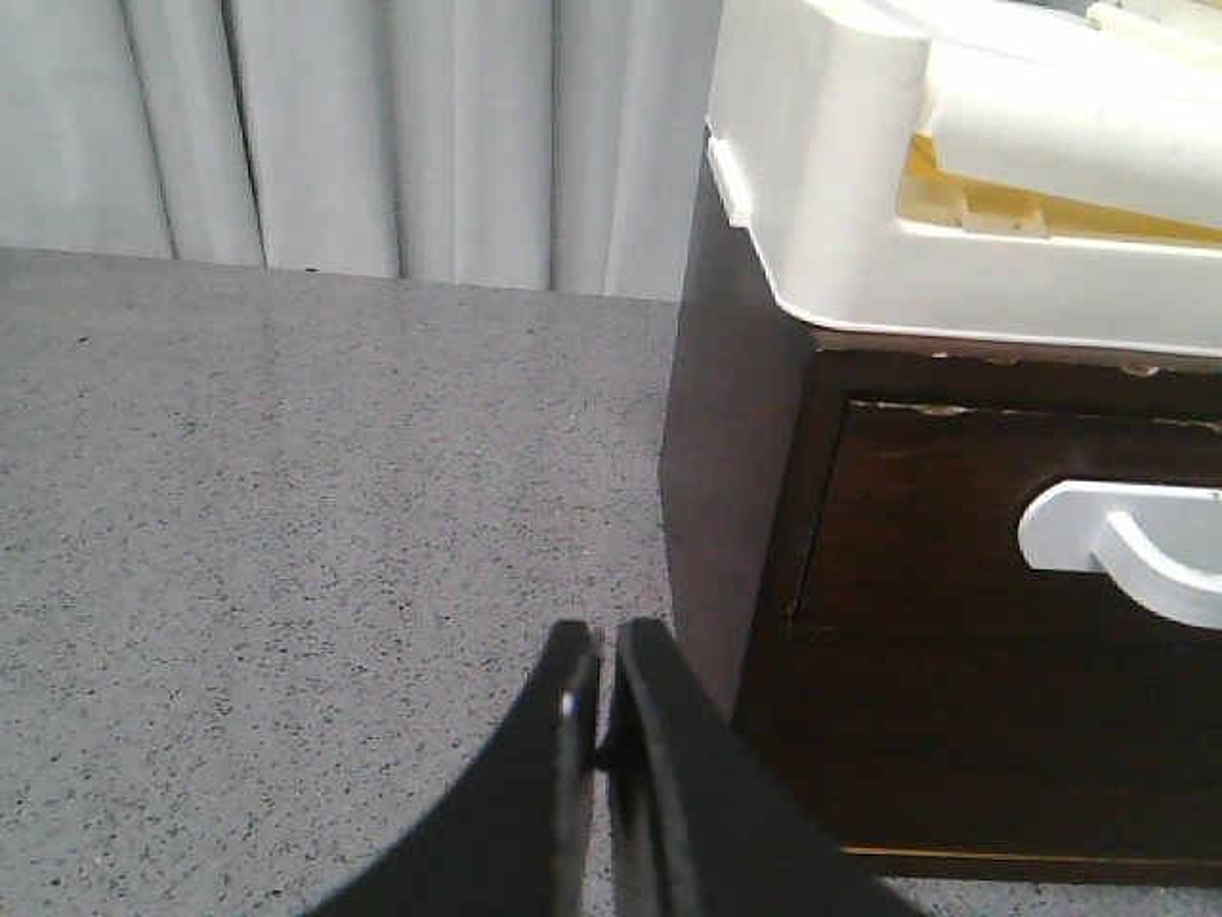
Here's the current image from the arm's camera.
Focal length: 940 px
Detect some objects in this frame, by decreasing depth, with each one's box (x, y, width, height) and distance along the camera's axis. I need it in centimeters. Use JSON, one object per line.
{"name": "white curtain", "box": [0, 0, 720, 298], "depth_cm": 69.3}
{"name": "dark brown wooden cabinet", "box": [661, 176, 561, 709], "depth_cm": 27.5}
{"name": "yellow object", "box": [897, 136, 325, 110], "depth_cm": 24.0}
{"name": "white plastic tray", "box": [708, 0, 514, 357], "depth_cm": 23.6}

